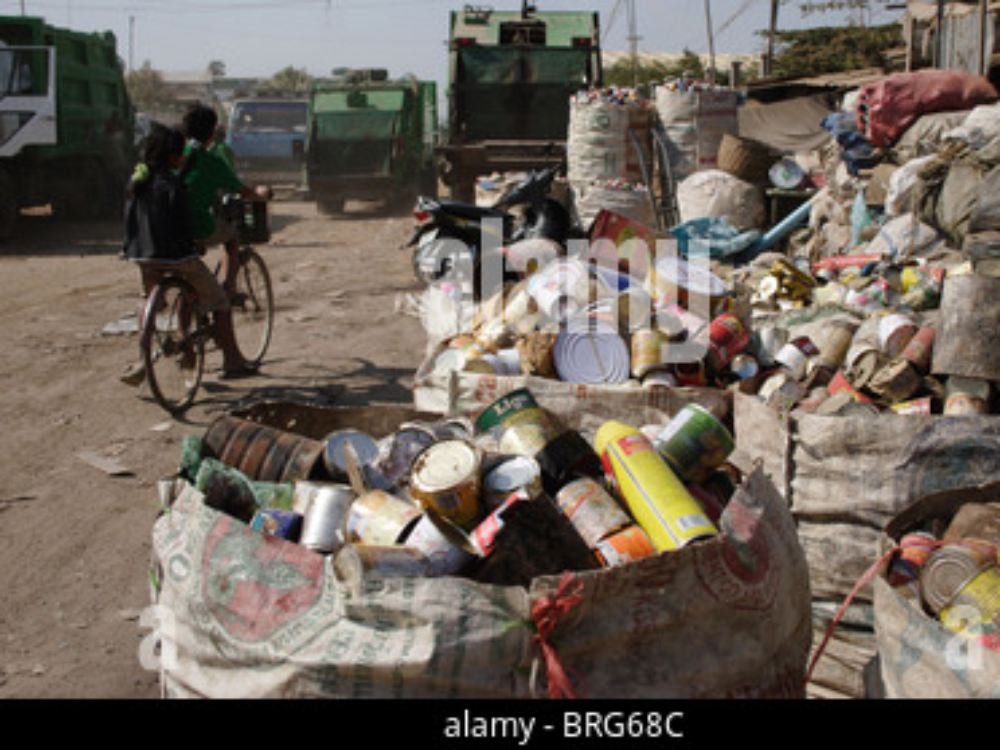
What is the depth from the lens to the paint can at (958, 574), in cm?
234.8
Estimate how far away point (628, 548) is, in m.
2.171
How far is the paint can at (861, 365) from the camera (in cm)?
372.5
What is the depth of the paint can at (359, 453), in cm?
265.0
